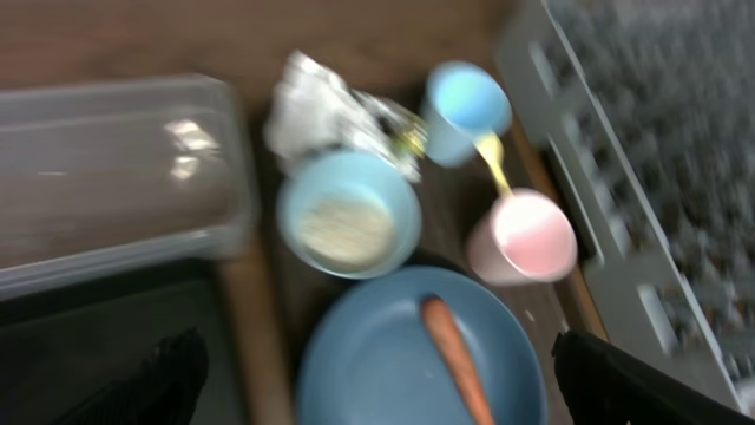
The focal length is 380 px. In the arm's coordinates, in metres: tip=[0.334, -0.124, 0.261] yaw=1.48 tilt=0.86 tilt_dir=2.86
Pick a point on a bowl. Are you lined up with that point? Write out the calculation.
Bowl: at (347, 176)
Going straight down, the gripper lands at: (314, 361)
Gap right in the image ≈ 0.021 m
Gap up in the image ≈ 0.171 m
Image right, in the arm's axes = (cos(yaw), sin(yaw)) = (cos(1.48), sin(1.48)) = (0.091, 0.996)
Image up, in the arm's axes = (-sin(yaw), cos(yaw)) = (-0.996, 0.091)
Move = gap right × image right + gap up × image up = 0.021 × (0.091, 0.996) + 0.171 × (-0.996, 0.091) = (-0.168, 0.036) m
Target = tip + move = (0.334, -0.124) + (-0.168, 0.036) = (0.166, -0.088) m
Length of the move = √((-0.168)² + 0.036²) = 0.172 m
Lined up (within 0.02 m)? 0.172 ≥ 0.02, so no
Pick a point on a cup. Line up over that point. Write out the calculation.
Cup: at (465, 108)
Going straight down, the gripper lands at: (314, 361)
Gap right in the image ≈ 0.140 m
Gap up in the image ≈ 0.254 m
Image right, in the arm's axes = (cos(yaw), sin(yaw)) = (cos(1.48), sin(1.48)) = (0.091, 0.996)
Image up, in the arm's axes = (-sin(yaw), cos(yaw)) = (-0.996, 0.091)
Move = gap right × image right + gap up × image up = 0.140 × (0.091, 0.996) + 0.254 × (-0.996, 0.091) = (-0.240, 0.163) m
Target = tip + move = (0.334, -0.124) + (-0.240, 0.163) = (0.094, 0.039) m
Length of the move = √((-0.240)² + 0.163²) = 0.290 m
Lined up to begin with (within 0.02 m)? 0.290 ≥ 0.02, so no
